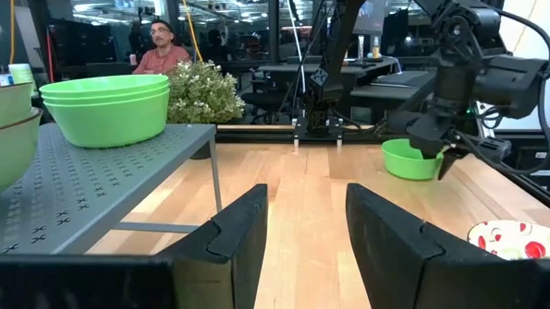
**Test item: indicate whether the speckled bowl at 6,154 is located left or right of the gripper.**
left

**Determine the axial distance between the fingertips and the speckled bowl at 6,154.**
~2.1 in

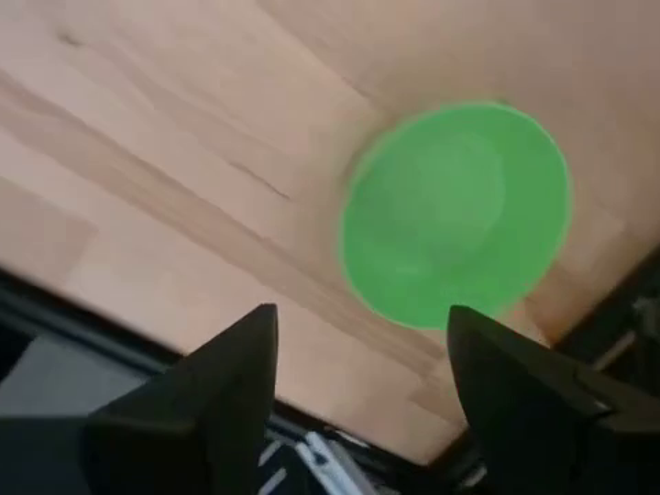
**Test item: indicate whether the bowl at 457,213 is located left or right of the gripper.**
right

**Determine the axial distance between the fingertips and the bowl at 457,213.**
~6.0 in

